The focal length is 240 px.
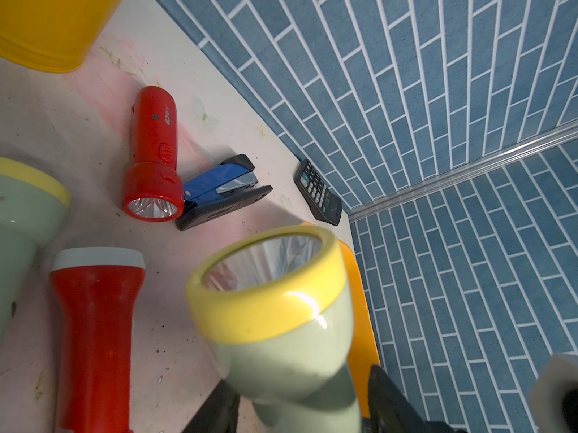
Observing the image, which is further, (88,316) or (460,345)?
(460,345)

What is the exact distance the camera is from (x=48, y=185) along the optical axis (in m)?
0.15

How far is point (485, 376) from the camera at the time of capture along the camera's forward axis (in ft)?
1.69

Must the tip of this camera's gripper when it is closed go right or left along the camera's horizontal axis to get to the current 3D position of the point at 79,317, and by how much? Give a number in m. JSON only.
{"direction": "left", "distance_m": 0.127}

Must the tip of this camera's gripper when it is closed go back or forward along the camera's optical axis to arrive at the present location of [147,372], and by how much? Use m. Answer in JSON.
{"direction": "forward", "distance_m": 0.101}

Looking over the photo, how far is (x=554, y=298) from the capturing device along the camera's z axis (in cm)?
49.3

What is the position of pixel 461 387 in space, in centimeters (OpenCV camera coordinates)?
(41.5, 38.5, 53.4)

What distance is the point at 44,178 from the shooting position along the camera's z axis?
0.15m

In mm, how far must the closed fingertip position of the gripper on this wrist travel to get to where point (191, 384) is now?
176

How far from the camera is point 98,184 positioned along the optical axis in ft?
0.70

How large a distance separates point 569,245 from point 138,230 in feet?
2.71

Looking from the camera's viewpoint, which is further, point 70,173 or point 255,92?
point 255,92

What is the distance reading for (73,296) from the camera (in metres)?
0.15

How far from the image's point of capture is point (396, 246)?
753 mm

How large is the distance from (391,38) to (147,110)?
0.41m

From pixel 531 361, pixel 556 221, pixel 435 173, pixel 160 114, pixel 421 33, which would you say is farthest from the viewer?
pixel 435 173

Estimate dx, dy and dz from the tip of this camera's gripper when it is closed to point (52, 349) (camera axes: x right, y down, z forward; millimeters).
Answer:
(-152, 22, 64)

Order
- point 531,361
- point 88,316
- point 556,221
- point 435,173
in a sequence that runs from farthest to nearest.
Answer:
1. point 435,173
2. point 556,221
3. point 531,361
4. point 88,316

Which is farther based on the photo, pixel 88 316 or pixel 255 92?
pixel 255 92

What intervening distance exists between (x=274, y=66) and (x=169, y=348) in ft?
1.44

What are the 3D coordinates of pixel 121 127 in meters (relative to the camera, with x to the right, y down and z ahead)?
(-0.156, -0.078, 0.246)

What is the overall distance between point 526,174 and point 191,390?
852mm

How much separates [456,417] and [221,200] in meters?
0.70

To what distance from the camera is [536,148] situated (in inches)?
23.74

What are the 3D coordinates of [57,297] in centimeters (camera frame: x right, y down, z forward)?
(-13.7, 4.5, 15.1)

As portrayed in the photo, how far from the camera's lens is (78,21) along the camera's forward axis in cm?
19.0

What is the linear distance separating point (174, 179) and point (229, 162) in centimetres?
11.1
